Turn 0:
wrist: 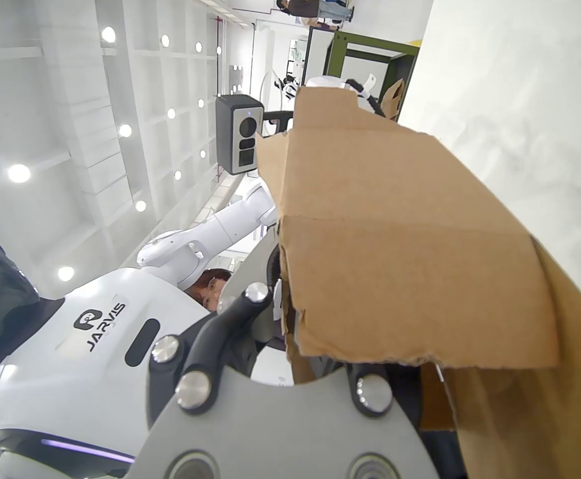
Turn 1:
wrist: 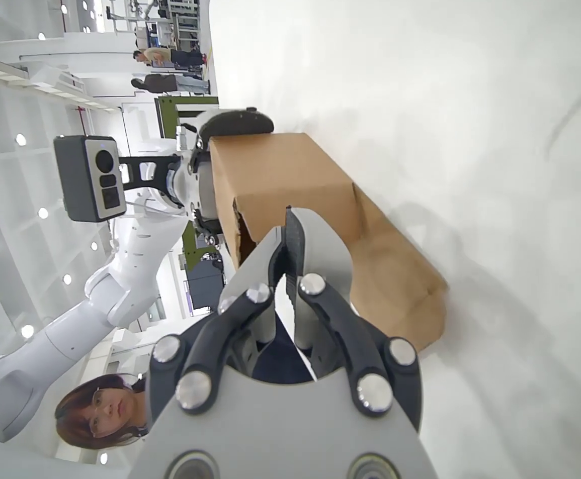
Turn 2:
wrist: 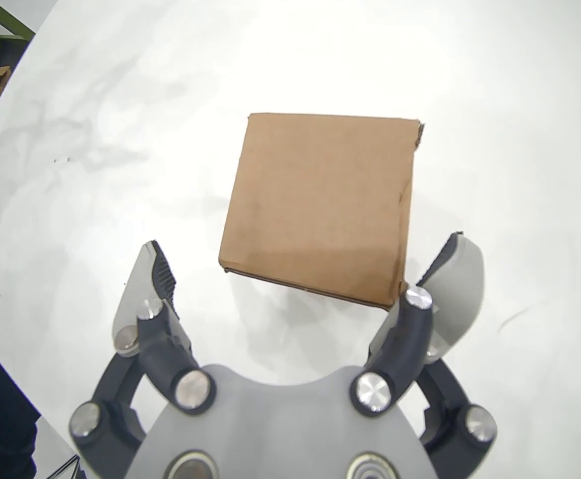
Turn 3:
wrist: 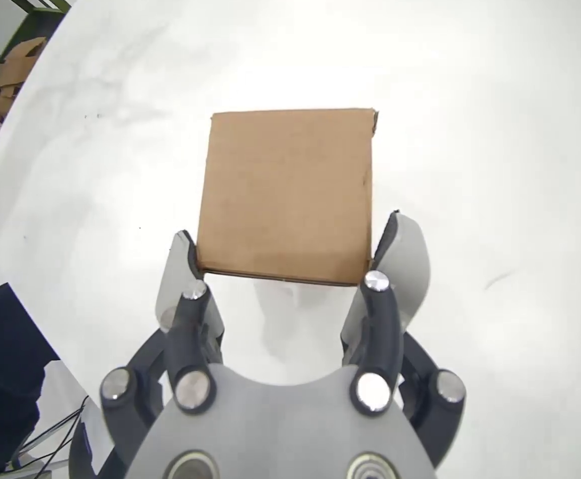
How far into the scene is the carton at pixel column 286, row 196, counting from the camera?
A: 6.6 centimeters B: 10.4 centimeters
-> B
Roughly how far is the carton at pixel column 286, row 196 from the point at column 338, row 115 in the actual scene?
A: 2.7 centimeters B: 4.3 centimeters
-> B
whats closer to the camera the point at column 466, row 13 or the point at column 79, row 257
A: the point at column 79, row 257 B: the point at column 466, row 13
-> B
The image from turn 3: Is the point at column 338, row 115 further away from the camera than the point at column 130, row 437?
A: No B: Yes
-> B
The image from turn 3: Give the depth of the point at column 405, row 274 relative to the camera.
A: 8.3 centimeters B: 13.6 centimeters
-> A
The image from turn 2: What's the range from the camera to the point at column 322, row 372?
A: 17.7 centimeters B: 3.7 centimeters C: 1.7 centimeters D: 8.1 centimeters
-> A
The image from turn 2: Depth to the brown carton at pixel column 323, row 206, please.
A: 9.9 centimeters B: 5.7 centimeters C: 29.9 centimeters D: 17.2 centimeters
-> A
